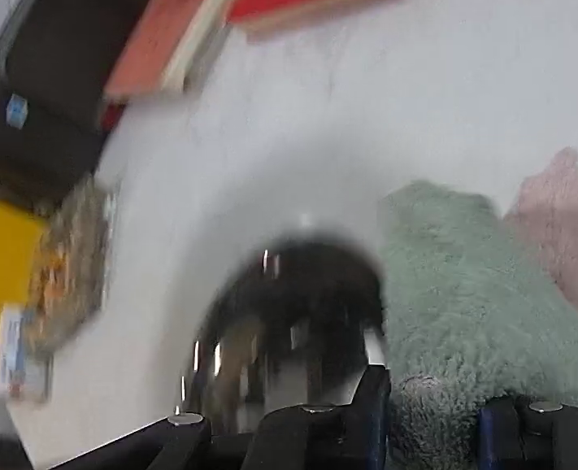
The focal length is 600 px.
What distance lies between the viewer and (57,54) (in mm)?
596

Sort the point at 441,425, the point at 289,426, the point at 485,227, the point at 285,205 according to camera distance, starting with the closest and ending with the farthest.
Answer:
the point at 289,426, the point at 441,425, the point at 485,227, the point at 285,205

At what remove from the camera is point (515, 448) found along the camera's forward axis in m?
0.088

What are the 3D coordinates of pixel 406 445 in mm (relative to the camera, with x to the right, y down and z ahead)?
(23, 43, 119)

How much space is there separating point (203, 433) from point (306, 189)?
0.256 m

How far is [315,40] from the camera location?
0.395 m

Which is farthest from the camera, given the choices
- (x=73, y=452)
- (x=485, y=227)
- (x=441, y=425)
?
(x=73, y=452)

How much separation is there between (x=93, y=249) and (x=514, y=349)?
1.546 feet

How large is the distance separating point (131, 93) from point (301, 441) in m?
0.525

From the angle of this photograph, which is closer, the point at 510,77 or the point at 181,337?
the point at 510,77

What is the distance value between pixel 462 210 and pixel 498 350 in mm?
39

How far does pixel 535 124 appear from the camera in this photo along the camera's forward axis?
0.232 metres

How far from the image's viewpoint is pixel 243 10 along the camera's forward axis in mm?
445

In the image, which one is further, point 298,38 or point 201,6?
point 201,6

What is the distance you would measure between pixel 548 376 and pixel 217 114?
1.276 ft

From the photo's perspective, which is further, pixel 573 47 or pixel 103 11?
pixel 103 11

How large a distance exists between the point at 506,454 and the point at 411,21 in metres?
0.284

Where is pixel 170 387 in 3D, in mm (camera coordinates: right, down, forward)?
(-79, 96, 381)

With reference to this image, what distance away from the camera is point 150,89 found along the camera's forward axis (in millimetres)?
521

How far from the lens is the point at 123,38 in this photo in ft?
2.091

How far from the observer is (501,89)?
0.254 meters

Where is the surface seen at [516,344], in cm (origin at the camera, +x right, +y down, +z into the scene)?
(4.5, 2.2, 11.5)

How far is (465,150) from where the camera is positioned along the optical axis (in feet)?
0.845
